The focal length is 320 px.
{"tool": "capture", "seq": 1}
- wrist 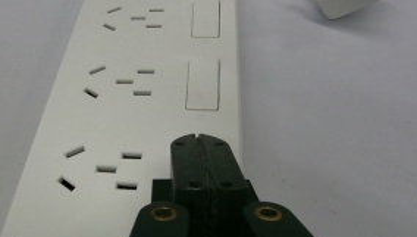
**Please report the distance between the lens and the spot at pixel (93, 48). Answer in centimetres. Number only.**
15.5

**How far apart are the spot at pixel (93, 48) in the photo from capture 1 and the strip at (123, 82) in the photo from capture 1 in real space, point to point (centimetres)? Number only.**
3.0

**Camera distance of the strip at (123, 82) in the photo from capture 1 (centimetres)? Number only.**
14.2

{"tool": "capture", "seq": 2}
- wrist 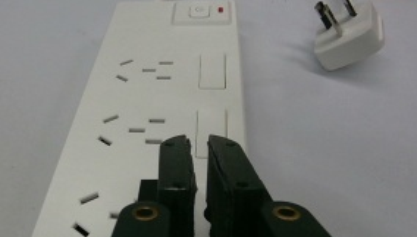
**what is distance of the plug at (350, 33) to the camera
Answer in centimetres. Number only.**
19.9

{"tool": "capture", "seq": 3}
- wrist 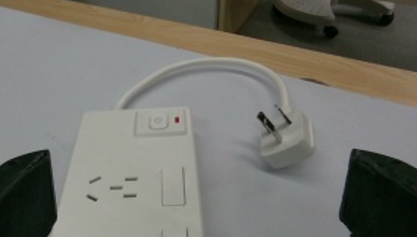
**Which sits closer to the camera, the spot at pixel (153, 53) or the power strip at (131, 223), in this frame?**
power strip at (131, 223)

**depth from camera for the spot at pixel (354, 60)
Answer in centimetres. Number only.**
39.1

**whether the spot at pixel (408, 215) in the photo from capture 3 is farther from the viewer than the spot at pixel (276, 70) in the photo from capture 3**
nope

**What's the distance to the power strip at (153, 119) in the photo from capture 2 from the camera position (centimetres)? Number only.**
15.4

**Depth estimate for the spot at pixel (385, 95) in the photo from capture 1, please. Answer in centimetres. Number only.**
17.3

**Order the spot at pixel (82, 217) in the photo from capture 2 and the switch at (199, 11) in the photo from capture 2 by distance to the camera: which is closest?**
spot at pixel (82, 217) in the photo from capture 2

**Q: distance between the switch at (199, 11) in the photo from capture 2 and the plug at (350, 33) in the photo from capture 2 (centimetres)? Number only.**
9.2

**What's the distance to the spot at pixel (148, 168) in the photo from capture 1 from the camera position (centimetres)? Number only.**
11.8

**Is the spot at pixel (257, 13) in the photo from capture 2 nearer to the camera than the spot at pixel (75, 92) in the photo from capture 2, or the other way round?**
spot at pixel (75, 92) in the photo from capture 2

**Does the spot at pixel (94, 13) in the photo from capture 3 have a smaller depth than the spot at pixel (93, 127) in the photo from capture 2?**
nope

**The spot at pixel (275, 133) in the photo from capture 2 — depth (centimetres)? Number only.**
18.1

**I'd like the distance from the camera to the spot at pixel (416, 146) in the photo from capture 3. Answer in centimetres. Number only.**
26.2

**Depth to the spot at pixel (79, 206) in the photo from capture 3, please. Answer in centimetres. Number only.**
17.9

